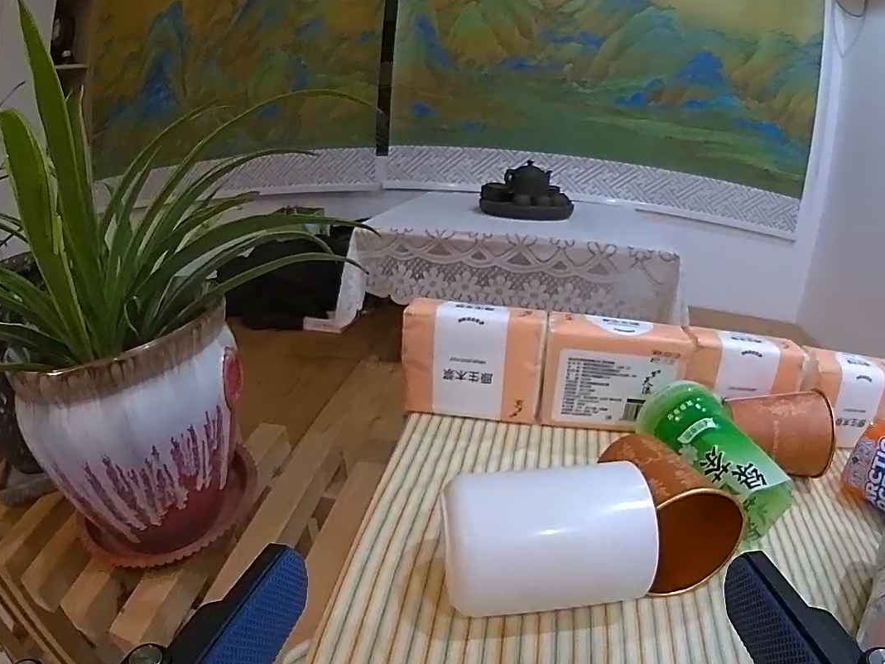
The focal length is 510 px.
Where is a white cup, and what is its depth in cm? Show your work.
Location: (571, 535)
Edge pixels: (445, 547), (658, 530)
Size in pixels = sqrt((658 - 445)^2 + (547 - 530)^2) = 214 px
True size ≈ 9.9 cm
Distance = focal length * true size / size in pixels = 510 * 9.9 / 214 = 23.6 cm
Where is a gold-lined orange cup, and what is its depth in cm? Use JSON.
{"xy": [700, 520], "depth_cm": 27.9}
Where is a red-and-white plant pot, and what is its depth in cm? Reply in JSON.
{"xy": [134, 434], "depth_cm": 20.6}
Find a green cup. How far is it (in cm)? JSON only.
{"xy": [681, 415], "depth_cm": 33.8}
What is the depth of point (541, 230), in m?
1.088
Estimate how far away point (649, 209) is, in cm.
163.8
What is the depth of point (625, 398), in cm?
40.3
